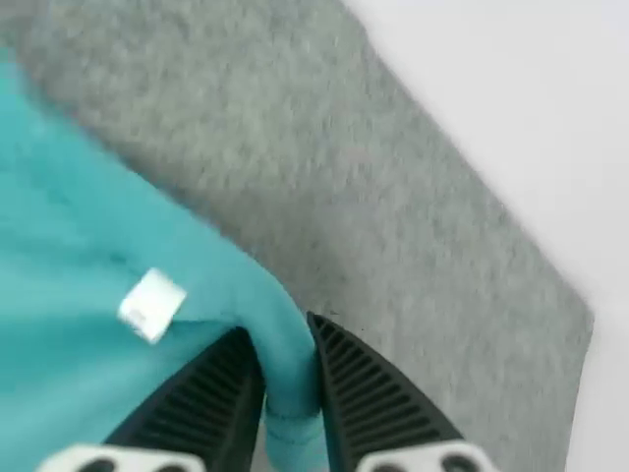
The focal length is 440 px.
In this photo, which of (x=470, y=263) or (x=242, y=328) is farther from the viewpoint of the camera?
(x=470, y=263)

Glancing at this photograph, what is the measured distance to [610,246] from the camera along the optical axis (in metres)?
0.406

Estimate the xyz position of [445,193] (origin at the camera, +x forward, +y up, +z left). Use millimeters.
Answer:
(354, 34, -97)

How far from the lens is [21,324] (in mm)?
129

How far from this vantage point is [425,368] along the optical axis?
0.324 m

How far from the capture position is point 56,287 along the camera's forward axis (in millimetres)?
131

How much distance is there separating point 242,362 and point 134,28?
0.183m

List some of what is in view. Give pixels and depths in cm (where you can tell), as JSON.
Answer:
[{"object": "white wall", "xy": [511, 118], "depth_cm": 34.7}, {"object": "small white tag", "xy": [150, 306]}]

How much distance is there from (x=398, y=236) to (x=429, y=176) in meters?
0.060

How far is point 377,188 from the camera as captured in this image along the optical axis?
12.09 inches

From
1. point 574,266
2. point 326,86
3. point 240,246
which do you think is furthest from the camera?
point 574,266

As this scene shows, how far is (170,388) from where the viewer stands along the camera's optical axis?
0.301 feet

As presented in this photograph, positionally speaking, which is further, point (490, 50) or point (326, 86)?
point (490, 50)

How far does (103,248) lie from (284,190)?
0.137 metres

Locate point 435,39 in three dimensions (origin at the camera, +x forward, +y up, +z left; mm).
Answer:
(327, 144, -82)

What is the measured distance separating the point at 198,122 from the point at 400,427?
0.627 ft

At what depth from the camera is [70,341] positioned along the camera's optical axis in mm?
134

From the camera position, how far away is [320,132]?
0.280 m
